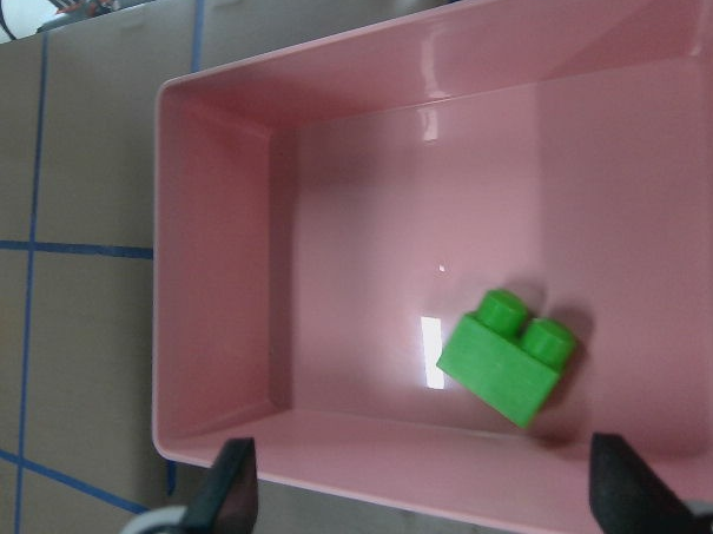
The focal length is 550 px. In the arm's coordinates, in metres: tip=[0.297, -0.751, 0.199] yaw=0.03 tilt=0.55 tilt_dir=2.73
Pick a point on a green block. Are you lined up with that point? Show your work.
Green block: at (509, 369)
Going straight down, the gripper lands at: (546, 381)
Gap right in the picture ≈ -0.020 m
Gap up in the picture ≈ 0.006 m
Picture right, in the arm's axes = (cos(yaw), sin(yaw)) = (cos(0.03), sin(0.03)) = (1.000, 0.030)
Picture up, in the arm's axes = (-sin(yaw), cos(yaw)) = (-0.030, 1.000)
Move = gap right × picture right + gap up × picture up = -0.020 × (1.000, 0.030) + 0.006 × (-0.030, 1.000) = (-0.020, 0.005) m
Target = tip + move = (0.297, -0.751) + (-0.020, 0.005) = (0.277, -0.746) m
Distance to move = √((-0.020)² + 0.005²) = 0.021 m
Lined up (within 0.02 m)? 0.021 ≥ 0.02, so no
